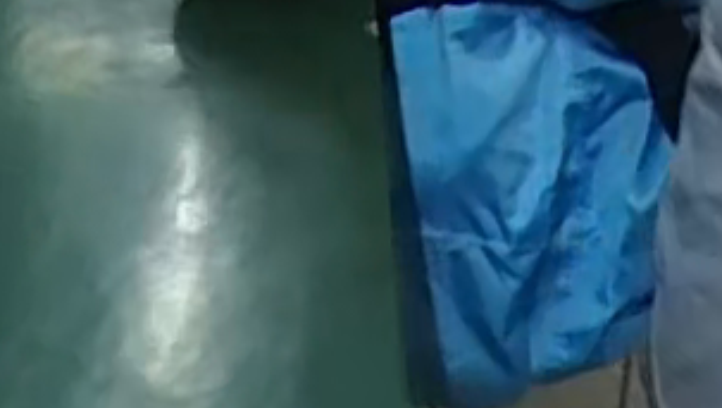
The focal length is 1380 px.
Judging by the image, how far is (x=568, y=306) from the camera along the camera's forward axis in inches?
35.97

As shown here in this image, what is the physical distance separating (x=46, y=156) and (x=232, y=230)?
117 mm

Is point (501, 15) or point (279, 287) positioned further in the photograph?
point (501, 15)

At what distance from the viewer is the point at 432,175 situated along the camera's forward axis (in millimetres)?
874

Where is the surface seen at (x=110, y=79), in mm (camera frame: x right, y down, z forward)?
(-127, -63, 691)

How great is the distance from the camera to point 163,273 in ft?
1.80

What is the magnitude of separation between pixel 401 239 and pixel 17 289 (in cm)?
40.0

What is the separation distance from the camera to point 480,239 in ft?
2.94

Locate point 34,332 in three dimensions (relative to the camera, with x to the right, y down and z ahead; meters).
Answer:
(-0.126, 0.050, 0.525)

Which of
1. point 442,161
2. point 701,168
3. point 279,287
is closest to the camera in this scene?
point 279,287

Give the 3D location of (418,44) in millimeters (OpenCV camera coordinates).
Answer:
(38, -105, 912)

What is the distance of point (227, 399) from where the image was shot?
0.49 meters

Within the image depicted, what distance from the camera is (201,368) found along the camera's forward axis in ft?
1.66

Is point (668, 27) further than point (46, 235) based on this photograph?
Yes

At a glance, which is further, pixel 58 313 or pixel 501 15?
pixel 501 15

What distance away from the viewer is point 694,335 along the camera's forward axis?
73.7cm

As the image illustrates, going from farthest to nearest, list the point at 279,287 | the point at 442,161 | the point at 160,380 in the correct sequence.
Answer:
the point at 442,161, the point at 279,287, the point at 160,380

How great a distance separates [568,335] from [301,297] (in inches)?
15.54

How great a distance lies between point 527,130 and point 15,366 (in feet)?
1.47

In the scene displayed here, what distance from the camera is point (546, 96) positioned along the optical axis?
0.88 metres

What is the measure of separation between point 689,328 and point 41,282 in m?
0.35

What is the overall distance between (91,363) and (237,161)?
0.15 metres

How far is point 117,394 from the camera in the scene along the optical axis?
49.0 centimetres
